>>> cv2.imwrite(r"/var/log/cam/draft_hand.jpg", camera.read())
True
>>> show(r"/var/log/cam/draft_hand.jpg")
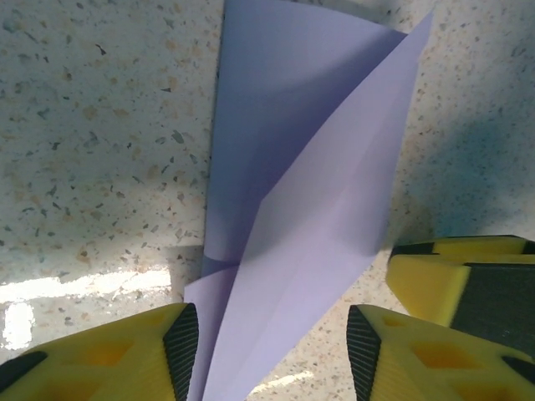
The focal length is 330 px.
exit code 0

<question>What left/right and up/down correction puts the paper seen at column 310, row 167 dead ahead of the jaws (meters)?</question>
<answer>right: 0.016 m and up: 0.021 m</answer>
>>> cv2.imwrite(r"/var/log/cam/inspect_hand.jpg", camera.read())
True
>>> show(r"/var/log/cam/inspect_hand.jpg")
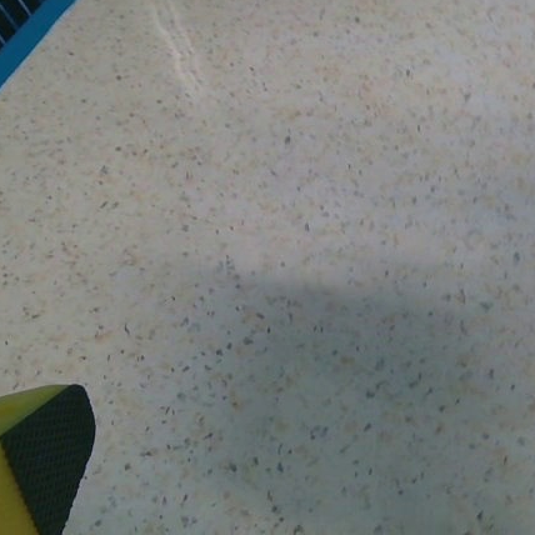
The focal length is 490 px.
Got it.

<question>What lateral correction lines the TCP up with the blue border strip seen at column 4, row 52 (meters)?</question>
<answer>left: 0.251 m</answer>
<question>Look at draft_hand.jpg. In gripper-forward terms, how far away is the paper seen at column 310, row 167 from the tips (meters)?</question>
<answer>0.067 m</answer>
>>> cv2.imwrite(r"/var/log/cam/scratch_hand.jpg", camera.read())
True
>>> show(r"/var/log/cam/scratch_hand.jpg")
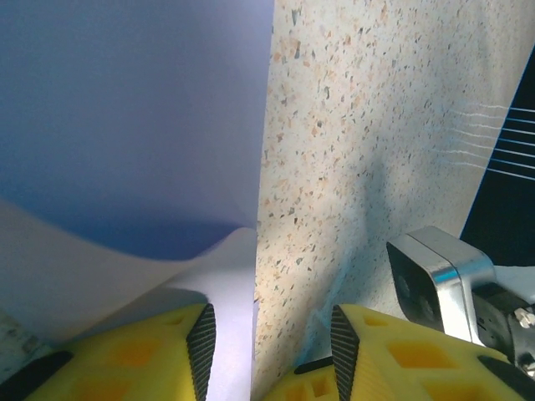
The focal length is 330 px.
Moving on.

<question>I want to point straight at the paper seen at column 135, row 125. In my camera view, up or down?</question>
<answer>up</answer>
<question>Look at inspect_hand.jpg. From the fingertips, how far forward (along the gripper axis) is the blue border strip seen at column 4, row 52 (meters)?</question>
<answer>0.329 m</answer>
